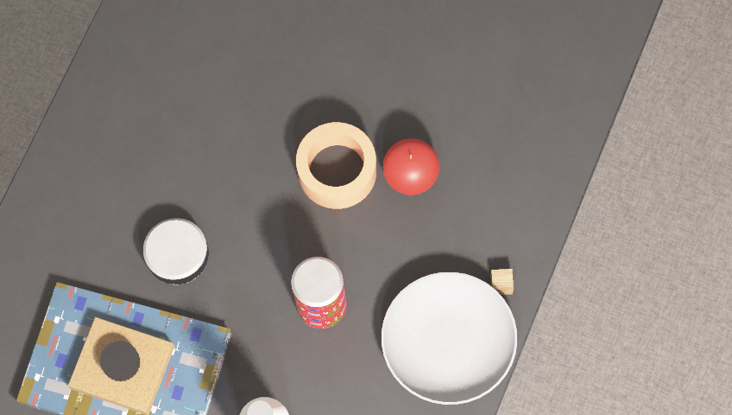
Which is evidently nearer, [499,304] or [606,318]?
[499,304]

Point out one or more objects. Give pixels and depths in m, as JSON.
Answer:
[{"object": "bowl", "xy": [449, 338], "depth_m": 2.413}, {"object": "book", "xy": [70, 336], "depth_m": 2.410}]

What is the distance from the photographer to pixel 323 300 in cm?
231.1

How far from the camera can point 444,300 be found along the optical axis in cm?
242.3

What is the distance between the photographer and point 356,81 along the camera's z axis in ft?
8.306

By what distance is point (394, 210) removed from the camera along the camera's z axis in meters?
2.473

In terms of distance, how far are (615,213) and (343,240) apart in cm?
105.7

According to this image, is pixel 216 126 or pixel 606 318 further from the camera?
pixel 606 318

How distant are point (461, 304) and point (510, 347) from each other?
92mm

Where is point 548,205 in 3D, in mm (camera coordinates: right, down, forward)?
(247, -3, 2469)

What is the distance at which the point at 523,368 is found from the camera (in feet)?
10.863

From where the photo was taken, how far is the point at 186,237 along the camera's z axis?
95.77 inches

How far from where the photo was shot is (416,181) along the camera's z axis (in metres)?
2.424

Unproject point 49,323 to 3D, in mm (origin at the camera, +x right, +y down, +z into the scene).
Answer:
(-419, 154, 2416)

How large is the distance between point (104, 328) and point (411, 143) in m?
0.473

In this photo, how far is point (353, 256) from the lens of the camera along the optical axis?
2455 mm

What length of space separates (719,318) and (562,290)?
0.949ft
